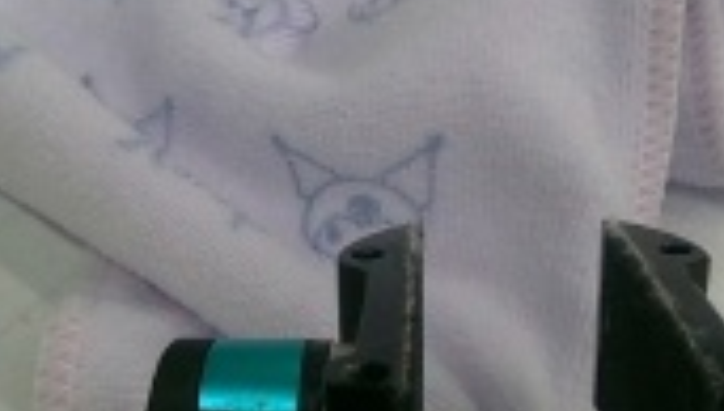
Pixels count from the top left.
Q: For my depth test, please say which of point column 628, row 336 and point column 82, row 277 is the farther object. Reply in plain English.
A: I'd go with point column 82, row 277.
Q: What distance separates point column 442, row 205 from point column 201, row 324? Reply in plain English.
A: Around 4.3 cm, point to point.
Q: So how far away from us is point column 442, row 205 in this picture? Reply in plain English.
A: About 12.8 cm from the camera.
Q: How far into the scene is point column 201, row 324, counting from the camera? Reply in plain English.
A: It's roughly 14.3 cm from the lens.
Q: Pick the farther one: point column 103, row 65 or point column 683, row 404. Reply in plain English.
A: It's point column 103, row 65.
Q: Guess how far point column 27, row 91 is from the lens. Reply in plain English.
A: 16.3 cm from the camera.
